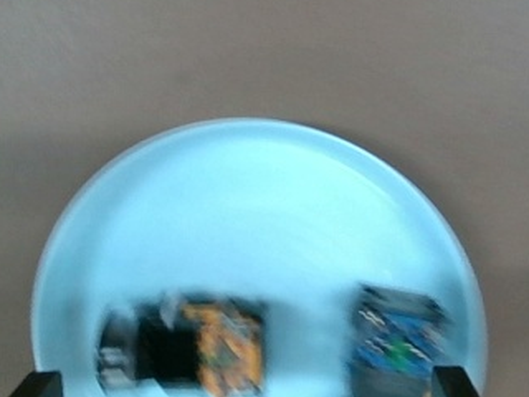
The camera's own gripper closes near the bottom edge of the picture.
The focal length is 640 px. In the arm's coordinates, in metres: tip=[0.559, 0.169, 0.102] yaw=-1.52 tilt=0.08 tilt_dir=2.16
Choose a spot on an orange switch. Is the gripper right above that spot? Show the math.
Orange switch: pixel (192, 343)
Spot straight below the gripper: (285, 253)
Gap right in the image ≈ -0.034 m
Gap up in the image ≈ -0.027 m
Image right, in the arm's axes = (cos(yaw), sin(yaw)) = (cos(-1.52), sin(-1.52)) = (0.051, -0.999)
Image up, in the arm's axes = (-sin(yaw), cos(yaw)) = (0.999, 0.051)
Move = gap right · image right + gap up · image up = -0.034 · (0.051, -0.999) + (-0.027) · (0.999, 0.051) = (-0.029, 0.033) m
New position = tip + move = (0.559, 0.169) + (-0.029, 0.033) = (0.530, 0.202) m
Length of the move = √((-0.029)² + 0.033²) = 0.044 m
Lined up (within 0.02 m)? 0.044 ≥ 0.02, so no
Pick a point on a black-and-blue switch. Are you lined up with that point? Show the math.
Black-and-blue switch: pixel (399, 336)
Spot straight below the gripper: (285, 253)
Gap right in the image ≈ 0.046 m
Gap up in the image ≈ -0.026 m
Image right, in the arm's axes = (cos(yaw), sin(yaw)) = (cos(-1.52), sin(-1.52)) = (0.051, -0.999)
Image up, in the arm's axes = (-sin(yaw), cos(yaw)) = (0.999, 0.051)
Move = gap right · image right + gap up · image up = 0.046 · (0.051, -0.999) + (-0.026) · (0.999, 0.051) = (-0.024, -0.047) m
New position = tip + move = (0.559, 0.169) + (-0.024, -0.047) = (0.535, 0.122) m
Length of the move = √((-0.024)² + (-0.047)²) = 0.053 m
Lined up (within 0.02 m)? 0.053 ≥ 0.02, so no
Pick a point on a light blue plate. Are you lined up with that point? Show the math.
Light blue plate: pixel (253, 207)
Spot straight below the gripper: (285, 253)
Gap right in the image ≈ -0.013 m
Gap up in the image ≈ 0.020 m
Image right, in the arm's axes = (cos(yaw), sin(yaw)) = (cos(-1.52), sin(-1.52)) = (0.051, -0.999)
Image up, in the arm's axes = (-sin(yaw), cos(yaw)) = (0.999, 0.051)
Move = gap right · image right + gap up · image up = -0.013 · (0.051, -0.999) + 0.020 · (0.999, 0.051) = (0.019, 0.014) m
New position = tip + move = (0.559, 0.169) + (0.019, 0.014) = (0.578, 0.183) m
Length of the move = √(0.019² + 0.014²) = 0.024 m
Lined up (within 0.02 m)? 0.024 ≥ 0.02, so no
